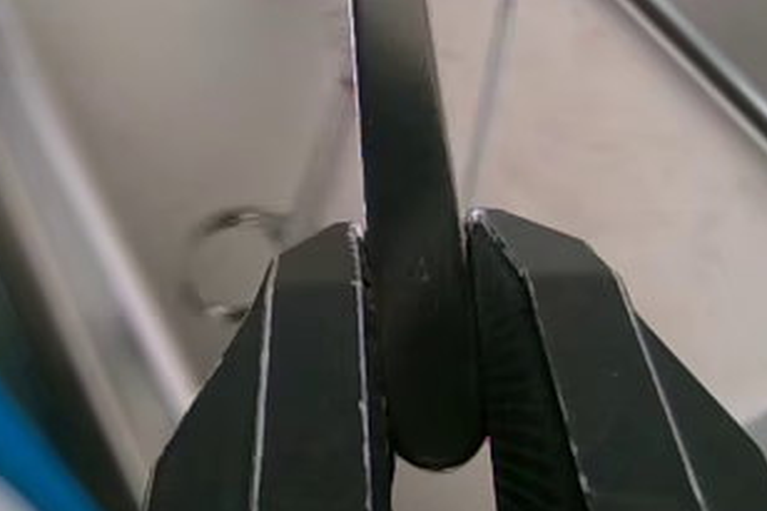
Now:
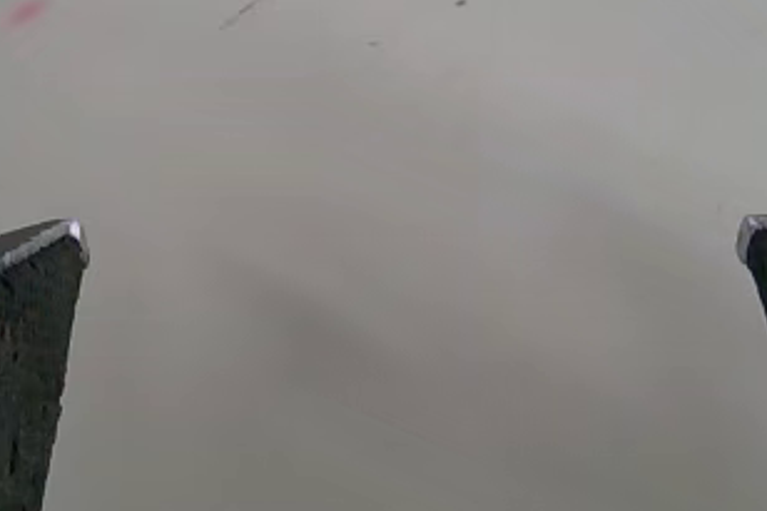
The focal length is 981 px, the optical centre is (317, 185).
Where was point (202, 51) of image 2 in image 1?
out of view
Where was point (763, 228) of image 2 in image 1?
on the gripper
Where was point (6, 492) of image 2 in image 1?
on the gripper
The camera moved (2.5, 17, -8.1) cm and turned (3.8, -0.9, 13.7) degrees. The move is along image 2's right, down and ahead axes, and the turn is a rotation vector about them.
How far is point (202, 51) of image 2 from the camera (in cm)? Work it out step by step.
Same point in image 1: out of view, so can't triangulate
Depth by eye ≈ 19.0 cm
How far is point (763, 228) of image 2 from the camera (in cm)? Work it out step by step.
Same point in image 1: it moves with the camera, so can't triangulate
Depth by eye ≈ 9.6 cm
